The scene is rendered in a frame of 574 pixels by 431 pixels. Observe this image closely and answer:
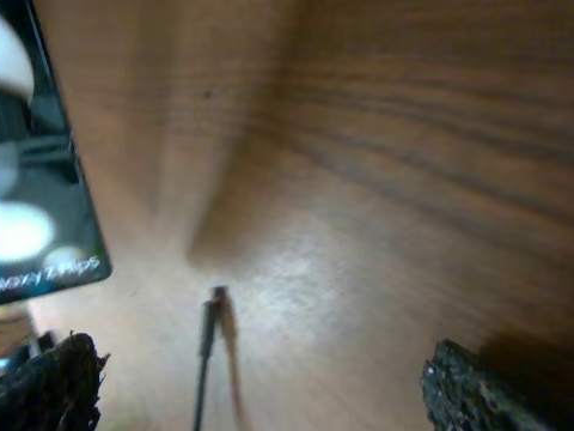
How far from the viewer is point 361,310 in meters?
0.123

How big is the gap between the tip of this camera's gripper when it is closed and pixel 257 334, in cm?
7.0

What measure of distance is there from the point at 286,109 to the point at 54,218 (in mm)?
114

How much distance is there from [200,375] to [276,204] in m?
0.099

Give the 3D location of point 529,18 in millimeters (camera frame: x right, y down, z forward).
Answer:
(54, -44, 89)

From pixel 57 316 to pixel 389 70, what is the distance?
0.478 m

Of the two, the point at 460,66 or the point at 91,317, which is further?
the point at 91,317

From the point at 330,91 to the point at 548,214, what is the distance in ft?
0.242

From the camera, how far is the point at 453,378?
0.084m

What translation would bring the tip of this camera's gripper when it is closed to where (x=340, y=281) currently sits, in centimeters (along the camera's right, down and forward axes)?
(2.3, -1.3, 3.5)

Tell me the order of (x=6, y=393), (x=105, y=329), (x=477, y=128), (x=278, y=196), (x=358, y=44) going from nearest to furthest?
1. (x=6, y=393)
2. (x=477, y=128)
3. (x=358, y=44)
4. (x=278, y=196)
5. (x=105, y=329)

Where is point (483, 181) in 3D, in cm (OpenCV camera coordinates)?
(4.8, -0.8, 9.6)

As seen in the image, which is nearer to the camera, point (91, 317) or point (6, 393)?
point (6, 393)

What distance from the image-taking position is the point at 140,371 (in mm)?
259

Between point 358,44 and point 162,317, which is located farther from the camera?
point 162,317

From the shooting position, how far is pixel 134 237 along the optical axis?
0.261 meters

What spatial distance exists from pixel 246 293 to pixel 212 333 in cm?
3.4

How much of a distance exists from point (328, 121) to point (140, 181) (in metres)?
0.163

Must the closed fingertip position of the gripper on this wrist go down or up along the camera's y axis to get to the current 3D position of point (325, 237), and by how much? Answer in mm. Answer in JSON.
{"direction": "up", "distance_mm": 27}

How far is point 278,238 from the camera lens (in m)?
0.152

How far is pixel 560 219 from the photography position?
0.280 feet

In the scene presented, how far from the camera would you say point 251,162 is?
0.163 meters

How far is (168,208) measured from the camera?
0.729ft

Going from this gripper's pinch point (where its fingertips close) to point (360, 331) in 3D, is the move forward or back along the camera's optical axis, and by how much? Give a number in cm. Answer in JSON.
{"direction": "forward", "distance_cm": 2.9}

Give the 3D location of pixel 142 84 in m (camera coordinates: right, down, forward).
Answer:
(-0.093, -0.085, 0.245)

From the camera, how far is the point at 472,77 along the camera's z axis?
98 millimetres

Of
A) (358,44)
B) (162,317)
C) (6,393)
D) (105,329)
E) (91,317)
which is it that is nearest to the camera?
(6,393)
